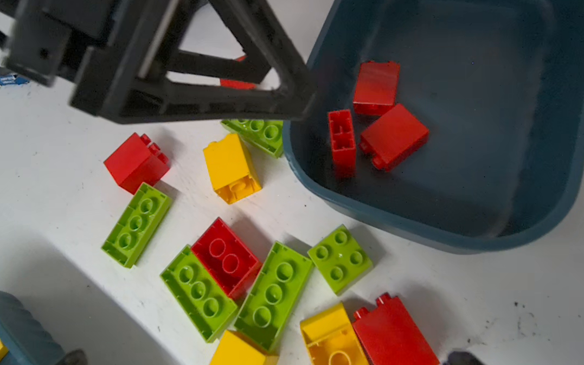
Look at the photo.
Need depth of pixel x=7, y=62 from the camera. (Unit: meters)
0.093

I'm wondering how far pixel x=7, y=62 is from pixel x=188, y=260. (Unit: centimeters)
21.6

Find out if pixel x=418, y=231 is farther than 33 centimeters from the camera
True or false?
False.

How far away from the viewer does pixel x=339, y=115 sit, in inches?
10.4

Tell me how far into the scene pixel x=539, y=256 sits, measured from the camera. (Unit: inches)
9.6

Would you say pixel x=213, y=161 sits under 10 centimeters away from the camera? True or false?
False.

